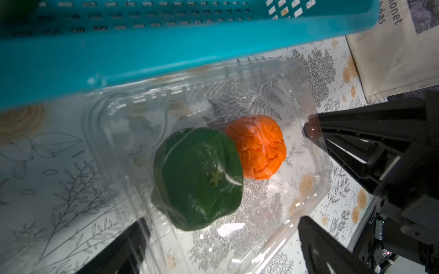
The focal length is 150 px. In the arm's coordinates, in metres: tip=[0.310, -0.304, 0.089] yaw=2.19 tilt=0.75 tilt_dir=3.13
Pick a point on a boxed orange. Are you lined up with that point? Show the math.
Boxed orange: pixel (259, 146)
Spot straight below the gripper: (210, 214)
Gap right in the picture ≈ 0.046 m
Gap up in the picture ≈ 0.046 m
Picture right, in the arm's axes = (cos(yaw), sin(yaw)) = (cos(2.19), sin(2.19)) = (-0.580, 0.814)
Picture up, in the arm's axes = (-sin(yaw), cos(yaw)) = (-0.814, -0.580)
Move = gap right × picture right + gap up × picture up = 0.046 × (-0.580, 0.814) + 0.046 × (-0.814, -0.580) = (-0.064, 0.011) m
New position = tip + move = (0.310, -0.304) + (-0.064, 0.011) = (0.246, -0.293) m
Distance to move = √((-0.064)² + 0.011²) = 0.065 m
Lined up (within 0.02 m)? 0.065 ≥ 0.02, so no
